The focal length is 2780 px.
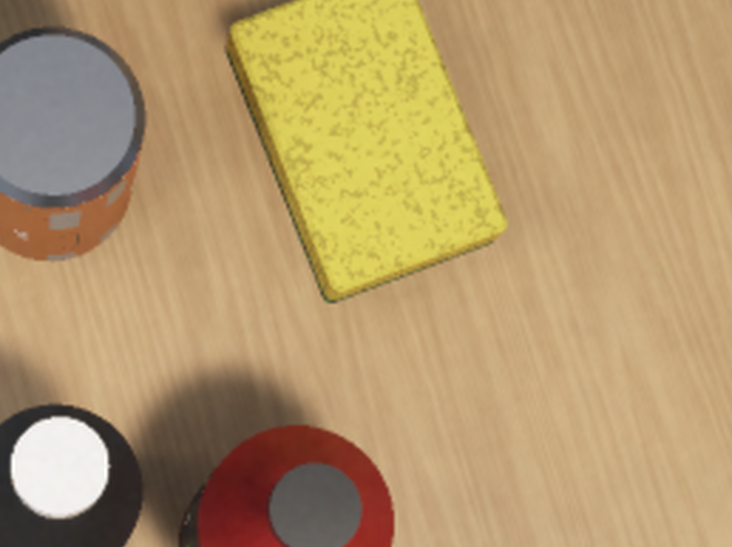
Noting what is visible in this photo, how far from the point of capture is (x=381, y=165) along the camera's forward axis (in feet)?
3.557

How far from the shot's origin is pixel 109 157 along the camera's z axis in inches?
38.61

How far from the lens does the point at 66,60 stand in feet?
3.230

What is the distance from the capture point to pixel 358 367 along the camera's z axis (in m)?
1.104

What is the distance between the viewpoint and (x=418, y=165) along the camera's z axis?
1.086 m

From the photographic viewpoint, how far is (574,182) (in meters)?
1.127
